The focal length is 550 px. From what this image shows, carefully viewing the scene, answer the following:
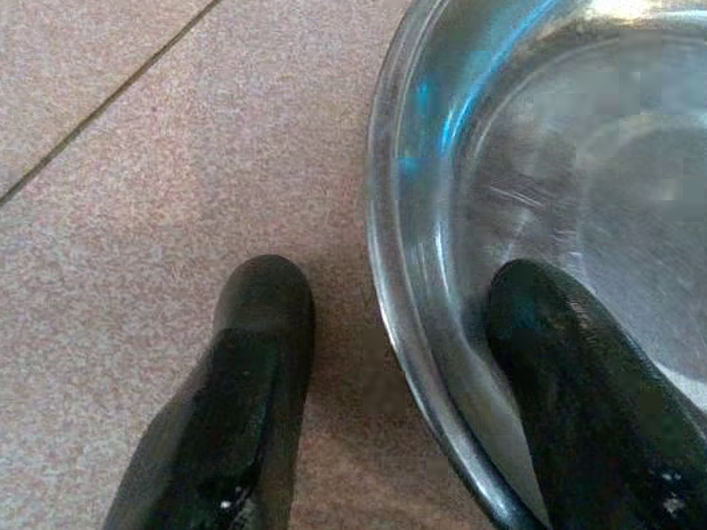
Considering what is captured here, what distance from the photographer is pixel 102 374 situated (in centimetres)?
10.5

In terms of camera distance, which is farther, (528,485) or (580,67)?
(580,67)

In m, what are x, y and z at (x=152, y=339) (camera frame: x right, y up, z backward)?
(-0.041, -0.015, -0.109)

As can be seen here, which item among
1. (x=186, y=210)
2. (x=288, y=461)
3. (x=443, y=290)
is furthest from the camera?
(x=186, y=210)

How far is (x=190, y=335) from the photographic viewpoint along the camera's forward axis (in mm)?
110

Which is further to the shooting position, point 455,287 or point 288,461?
point 455,287

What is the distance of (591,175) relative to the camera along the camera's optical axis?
12.2 cm

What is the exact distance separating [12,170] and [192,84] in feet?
0.149

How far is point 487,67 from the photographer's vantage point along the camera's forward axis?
118 mm

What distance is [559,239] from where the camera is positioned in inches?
4.53

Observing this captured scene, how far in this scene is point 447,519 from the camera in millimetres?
96

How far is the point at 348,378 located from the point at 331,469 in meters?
0.017

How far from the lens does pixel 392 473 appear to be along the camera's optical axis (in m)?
0.099

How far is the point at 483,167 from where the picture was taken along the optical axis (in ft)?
0.386

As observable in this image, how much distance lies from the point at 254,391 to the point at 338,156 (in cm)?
7.5

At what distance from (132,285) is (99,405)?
25 mm

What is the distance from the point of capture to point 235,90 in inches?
5.33

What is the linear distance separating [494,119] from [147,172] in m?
0.081

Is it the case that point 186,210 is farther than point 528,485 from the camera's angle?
Yes

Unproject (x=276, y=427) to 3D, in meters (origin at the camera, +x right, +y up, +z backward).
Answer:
(-0.010, -0.020, -0.067)

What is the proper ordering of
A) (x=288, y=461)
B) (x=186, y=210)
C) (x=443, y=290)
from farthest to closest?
(x=186, y=210)
(x=443, y=290)
(x=288, y=461)

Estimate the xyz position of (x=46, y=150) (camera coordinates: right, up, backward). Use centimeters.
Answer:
(-7.1, 2.6, -12.3)

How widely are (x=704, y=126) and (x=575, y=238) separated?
49mm
